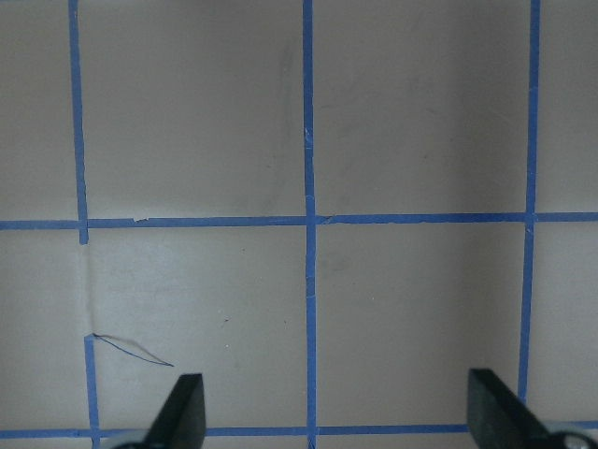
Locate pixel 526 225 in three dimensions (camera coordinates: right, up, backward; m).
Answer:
(0.246, -0.001, -0.473)

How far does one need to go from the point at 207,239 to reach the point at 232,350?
0.414ft

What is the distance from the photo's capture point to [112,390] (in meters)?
0.49

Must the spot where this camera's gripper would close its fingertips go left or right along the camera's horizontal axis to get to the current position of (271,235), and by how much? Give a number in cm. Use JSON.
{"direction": "left", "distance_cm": 4.4}

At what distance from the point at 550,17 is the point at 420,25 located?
0.452 feet

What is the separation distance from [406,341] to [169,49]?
0.41 meters

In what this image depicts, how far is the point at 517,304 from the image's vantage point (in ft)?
1.58

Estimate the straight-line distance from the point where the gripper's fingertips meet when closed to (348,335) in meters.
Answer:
0.33

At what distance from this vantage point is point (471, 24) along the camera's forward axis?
45.2 cm

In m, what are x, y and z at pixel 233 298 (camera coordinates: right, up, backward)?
(-0.075, -0.082, -0.479)

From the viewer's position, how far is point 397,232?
47.3 cm

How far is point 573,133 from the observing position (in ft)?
1.52

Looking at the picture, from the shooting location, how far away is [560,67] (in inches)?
17.97

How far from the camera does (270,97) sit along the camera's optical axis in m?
0.46

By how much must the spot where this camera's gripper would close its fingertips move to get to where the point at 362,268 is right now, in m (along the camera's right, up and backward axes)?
(0.055, 0.009, -0.316)

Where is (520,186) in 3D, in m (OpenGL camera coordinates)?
(0.237, 0.041, -0.469)

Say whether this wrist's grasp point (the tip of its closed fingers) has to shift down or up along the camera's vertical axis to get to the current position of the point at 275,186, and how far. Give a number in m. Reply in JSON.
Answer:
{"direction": "up", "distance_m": 0.098}

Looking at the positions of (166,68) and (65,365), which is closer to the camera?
(166,68)

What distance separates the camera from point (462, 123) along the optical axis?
462 millimetres

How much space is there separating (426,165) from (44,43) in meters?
0.42

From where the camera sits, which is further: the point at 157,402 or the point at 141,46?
the point at 157,402

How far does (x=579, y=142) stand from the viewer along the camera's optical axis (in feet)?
1.52

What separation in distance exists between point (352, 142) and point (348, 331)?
0.679 ft

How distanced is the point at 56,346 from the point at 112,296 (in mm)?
87
